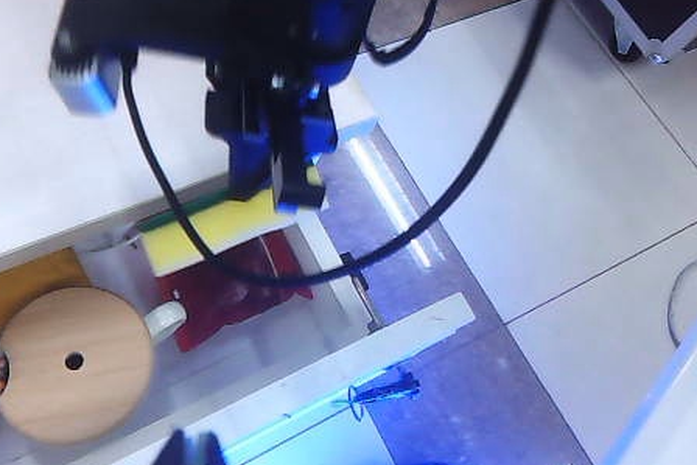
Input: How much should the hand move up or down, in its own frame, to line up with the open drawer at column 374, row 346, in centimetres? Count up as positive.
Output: -26.4
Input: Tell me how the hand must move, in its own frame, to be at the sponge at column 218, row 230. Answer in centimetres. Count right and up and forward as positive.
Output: [-1.7, -14.5, 25.4]
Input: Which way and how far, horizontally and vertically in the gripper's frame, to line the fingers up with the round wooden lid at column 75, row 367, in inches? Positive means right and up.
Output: [-4.6, -10.8]
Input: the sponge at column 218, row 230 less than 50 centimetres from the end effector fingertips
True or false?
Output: True
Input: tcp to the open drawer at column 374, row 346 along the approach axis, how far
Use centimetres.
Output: 28.9
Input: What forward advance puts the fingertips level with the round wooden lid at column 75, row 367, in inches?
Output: 10.9
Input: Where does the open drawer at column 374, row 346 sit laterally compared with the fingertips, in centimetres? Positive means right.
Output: 8.1
